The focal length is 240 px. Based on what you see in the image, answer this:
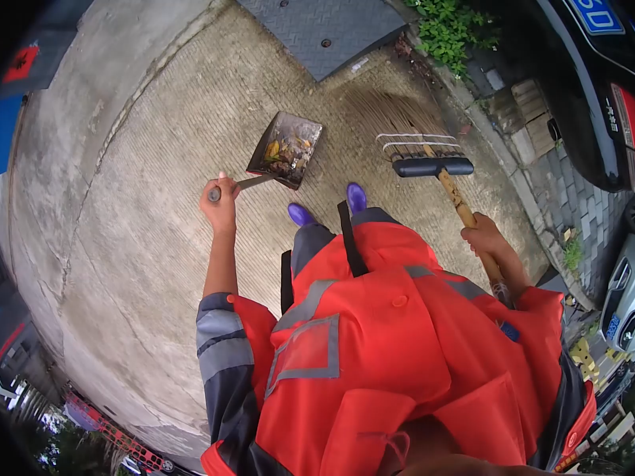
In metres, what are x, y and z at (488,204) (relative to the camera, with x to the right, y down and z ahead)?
(1.032, -0.216, 1.208)

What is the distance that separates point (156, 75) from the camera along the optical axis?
3.208ft

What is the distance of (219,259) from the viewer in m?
0.397

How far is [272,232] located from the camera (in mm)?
1309

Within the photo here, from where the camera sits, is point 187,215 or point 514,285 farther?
point 187,215

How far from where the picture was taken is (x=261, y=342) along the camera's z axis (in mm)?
310

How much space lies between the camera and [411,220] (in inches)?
49.97

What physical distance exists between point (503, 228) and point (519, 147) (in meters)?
0.550

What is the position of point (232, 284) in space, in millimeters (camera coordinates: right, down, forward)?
(-148, 79, 400)

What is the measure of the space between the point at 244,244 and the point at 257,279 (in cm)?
23.0

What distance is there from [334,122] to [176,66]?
1008 millimetres

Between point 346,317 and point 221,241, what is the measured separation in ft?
0.883

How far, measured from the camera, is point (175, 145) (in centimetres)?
115.4

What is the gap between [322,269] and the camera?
0.508m

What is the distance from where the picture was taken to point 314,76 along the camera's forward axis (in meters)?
0.979

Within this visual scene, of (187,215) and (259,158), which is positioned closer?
(259,158)

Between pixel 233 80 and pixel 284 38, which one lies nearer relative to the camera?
pixel 284 38

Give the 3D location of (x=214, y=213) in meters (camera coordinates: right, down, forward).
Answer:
(-0.187, -0.046, 0.417)

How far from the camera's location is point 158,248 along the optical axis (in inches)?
55.11

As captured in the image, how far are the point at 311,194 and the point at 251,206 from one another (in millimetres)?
331

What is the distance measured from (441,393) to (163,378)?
9.134ft
